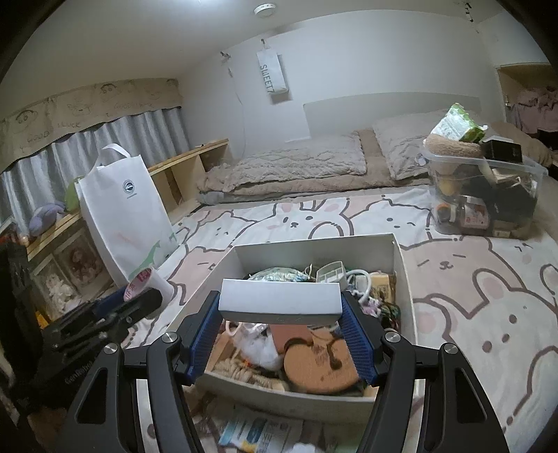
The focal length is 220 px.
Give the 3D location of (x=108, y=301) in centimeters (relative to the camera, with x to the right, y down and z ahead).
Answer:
(-16.5, 5.9, 15.0)

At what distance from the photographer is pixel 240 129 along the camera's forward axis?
1.28m

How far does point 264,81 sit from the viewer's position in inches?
41.37

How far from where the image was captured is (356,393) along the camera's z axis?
16.7cm

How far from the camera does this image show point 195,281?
21.46 inches

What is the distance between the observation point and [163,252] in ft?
2.13

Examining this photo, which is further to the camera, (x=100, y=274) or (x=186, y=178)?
(x=186, y=178)

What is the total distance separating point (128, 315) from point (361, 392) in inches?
8.83

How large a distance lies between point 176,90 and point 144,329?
158.7 cm

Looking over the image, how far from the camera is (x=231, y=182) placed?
987 millimetres

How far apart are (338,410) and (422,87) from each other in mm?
1425

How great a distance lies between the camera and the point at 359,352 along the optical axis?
0.07m

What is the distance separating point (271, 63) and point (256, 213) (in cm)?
88.0

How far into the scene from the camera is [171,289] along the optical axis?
0.17 m

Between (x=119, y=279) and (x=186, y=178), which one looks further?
(x=186, y=178)

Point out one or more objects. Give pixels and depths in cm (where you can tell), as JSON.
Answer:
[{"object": "white open box", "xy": [314, 246], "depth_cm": 37.2}, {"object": "small white rectangular box", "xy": [279, 301], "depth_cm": 10.4}, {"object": "clear plastic bin", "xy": [485, 195]}, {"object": "white tote bag", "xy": [125, 212], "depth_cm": 50.2}]

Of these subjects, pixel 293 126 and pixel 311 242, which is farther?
pixel 293 126

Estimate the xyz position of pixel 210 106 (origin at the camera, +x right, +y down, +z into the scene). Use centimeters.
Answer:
(-48.6, -92.2, 122.4)
